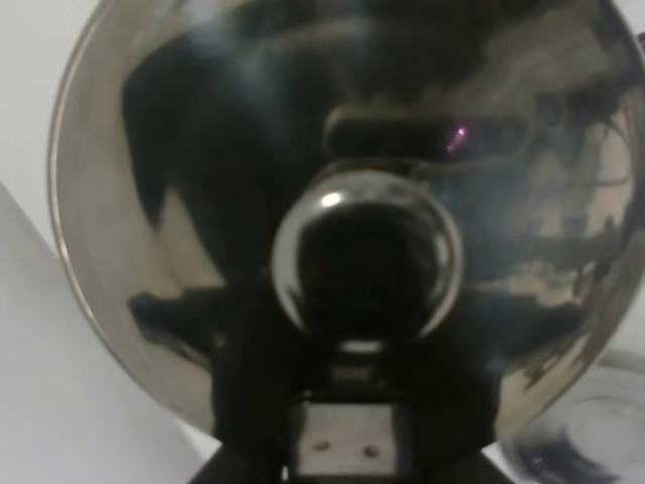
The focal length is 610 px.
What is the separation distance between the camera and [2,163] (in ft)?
1.204

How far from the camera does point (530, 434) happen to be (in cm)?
29.7

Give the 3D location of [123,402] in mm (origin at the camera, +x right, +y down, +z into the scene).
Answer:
(-154, 118, 464)

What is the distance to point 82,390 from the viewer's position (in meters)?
0.482

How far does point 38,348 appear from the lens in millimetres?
474

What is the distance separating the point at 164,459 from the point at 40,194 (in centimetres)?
22.8

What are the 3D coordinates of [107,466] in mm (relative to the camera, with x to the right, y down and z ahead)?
(-177, 177, 497)

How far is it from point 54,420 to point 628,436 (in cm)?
40.4

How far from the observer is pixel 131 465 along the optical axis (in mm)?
498

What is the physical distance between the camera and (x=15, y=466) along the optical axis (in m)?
0.452

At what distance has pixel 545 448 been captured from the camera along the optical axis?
0.297 metres

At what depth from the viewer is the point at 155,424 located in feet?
1.504

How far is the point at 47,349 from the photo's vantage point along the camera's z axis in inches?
18.68

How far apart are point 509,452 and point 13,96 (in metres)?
0.319

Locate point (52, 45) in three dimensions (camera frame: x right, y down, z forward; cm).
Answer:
(-13.5, -9.8, 30.3)

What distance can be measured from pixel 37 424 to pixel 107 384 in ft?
0.208

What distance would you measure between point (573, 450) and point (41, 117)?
31.9cm
